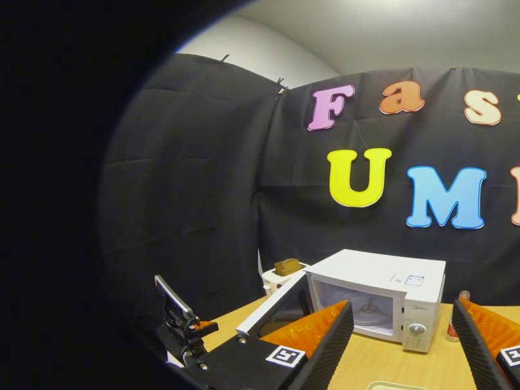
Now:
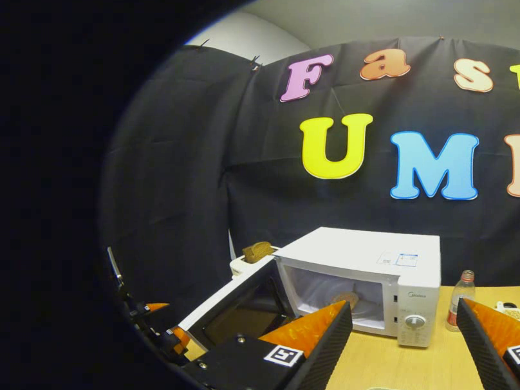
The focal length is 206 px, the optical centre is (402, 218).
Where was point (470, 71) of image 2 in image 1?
[479, 103]
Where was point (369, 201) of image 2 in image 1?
[388, 228]
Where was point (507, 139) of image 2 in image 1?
[513, 171]
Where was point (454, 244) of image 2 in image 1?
[459, 268]
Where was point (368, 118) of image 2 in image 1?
[387, 153]
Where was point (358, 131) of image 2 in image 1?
[379, 165]
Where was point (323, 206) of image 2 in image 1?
[347, 231]
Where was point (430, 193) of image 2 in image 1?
[441, 222]
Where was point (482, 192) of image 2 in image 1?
[488, 221]
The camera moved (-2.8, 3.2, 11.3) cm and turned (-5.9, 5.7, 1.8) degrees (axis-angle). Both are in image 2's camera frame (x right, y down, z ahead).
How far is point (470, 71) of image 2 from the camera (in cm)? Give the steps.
In image 1: (479, 103)
Lens distortion: too large to triangulate
Estimated depth ≈ 69.0 cm
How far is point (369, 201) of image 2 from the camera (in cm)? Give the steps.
In image 1: (388, 228)
Lens distortion: small
With the camera's turn undone = (388, 228) rotated by (5.9, -5.7, -1.8) degrees = (367, 208)
Parallax in y = 208 - 201 = 7 px, too small to triangulate
Estimated depth ≈ 82.6 cm
